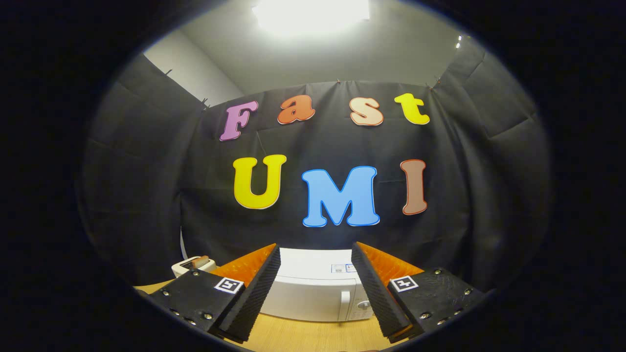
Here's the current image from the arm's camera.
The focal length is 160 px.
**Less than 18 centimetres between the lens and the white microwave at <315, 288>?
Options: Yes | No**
No

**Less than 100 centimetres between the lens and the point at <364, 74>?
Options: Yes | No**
No

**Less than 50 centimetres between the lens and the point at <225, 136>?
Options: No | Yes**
No

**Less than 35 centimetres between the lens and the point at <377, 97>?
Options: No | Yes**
No

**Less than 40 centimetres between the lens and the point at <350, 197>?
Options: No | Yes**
No

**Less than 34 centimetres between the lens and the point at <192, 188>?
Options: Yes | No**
No

